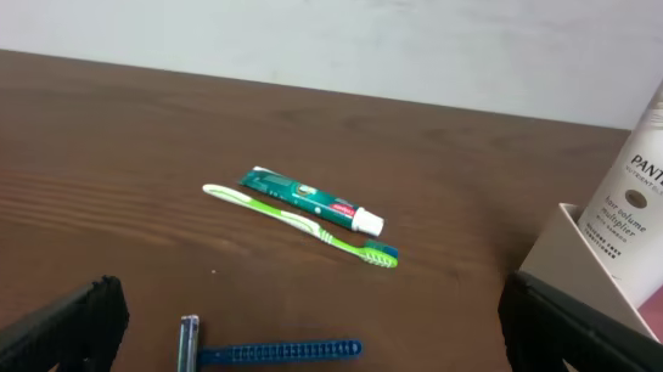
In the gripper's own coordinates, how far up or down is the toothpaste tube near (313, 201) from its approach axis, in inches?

down 5 inches

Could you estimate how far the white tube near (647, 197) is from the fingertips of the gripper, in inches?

approx. 10 inches

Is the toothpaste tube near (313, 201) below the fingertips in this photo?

no

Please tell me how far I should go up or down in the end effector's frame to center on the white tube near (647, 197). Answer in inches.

down 2 inches

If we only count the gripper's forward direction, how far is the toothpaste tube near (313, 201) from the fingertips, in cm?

approx. 23 centimeters

